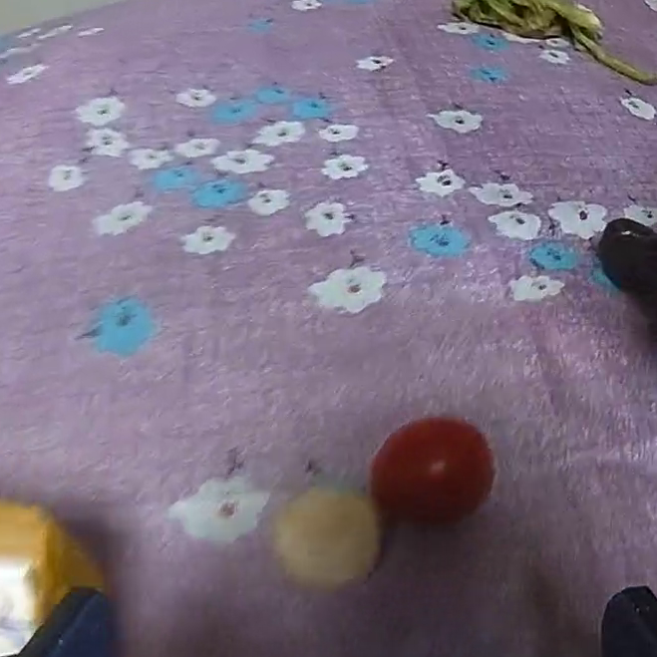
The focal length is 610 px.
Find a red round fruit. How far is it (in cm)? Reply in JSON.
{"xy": [435, 467], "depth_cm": 15.4}
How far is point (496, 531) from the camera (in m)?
0.169
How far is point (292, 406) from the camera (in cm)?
19.3
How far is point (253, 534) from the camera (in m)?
0.171
